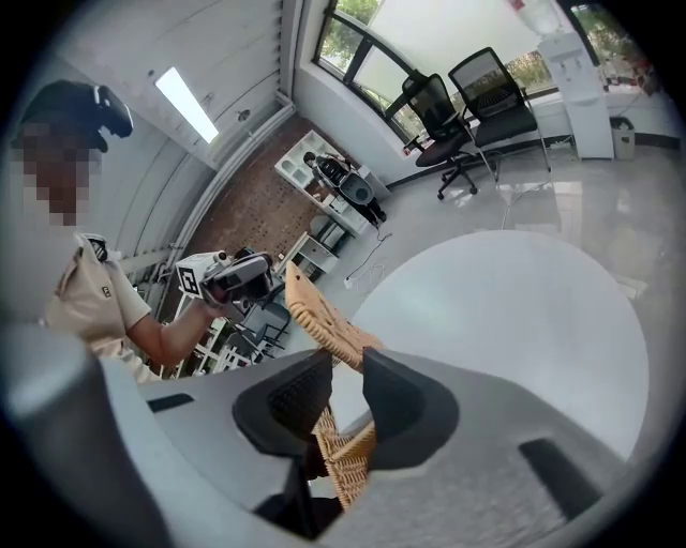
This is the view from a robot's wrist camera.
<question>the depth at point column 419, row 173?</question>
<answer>2.25 meters</answer>
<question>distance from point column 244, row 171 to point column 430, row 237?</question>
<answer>3.29 meters</answer>
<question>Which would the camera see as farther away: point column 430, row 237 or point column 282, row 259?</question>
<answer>point column 282, row 259</answer>
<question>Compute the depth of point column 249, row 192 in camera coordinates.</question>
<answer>2.62 meters</answer>
